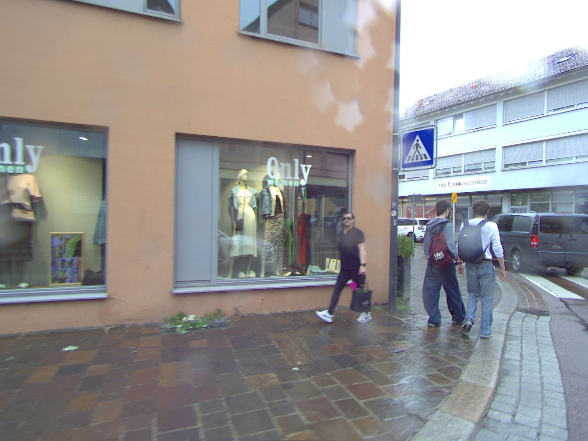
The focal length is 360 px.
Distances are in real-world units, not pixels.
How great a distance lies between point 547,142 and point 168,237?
22.4 meters

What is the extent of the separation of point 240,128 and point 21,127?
304cm

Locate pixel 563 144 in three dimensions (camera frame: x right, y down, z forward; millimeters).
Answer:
(14654, -3956, 19524)

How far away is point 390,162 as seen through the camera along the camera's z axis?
6250mm

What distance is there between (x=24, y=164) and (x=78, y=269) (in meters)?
1.54

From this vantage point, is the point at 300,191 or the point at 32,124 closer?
the point at 32,124

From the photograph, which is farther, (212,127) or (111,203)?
(212,127)

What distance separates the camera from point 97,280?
503 cm

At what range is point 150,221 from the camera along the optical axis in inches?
203

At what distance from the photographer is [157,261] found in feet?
17.0

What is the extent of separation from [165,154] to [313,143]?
2374 mm

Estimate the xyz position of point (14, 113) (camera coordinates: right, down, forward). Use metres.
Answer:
(-3.55, -1.30, 4.65)

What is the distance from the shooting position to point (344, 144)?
20.5ft

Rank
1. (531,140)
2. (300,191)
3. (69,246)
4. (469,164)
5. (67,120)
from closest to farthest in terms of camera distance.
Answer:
(67,120), (69,246), (300,191), (531,140), (469,164)

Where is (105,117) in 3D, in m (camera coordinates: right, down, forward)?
(-2.54, -1.33, 4.90)

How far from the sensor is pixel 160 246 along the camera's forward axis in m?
5.20

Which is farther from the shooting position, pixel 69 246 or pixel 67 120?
pixel 69 246

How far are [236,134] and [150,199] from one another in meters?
1.56

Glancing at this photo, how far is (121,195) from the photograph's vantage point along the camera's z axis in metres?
5.03

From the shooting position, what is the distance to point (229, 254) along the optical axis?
610cm

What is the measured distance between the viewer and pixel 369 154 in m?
6.38

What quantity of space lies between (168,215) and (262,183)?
192cm

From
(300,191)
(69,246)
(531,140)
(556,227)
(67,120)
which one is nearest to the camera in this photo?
(67,120)
